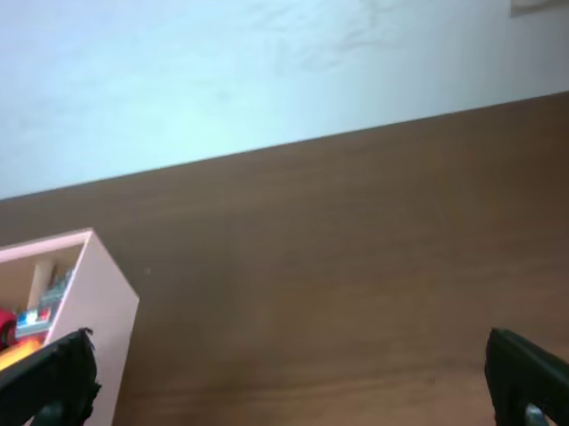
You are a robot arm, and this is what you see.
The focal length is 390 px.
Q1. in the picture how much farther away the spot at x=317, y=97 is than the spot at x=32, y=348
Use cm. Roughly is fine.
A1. By about 31 cm.

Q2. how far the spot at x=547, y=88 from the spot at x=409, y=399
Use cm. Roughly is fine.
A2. Around 55 cm, point to point.

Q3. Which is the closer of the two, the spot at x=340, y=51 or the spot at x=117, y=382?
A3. The spot at x=117, y=382 is nearer the lens.

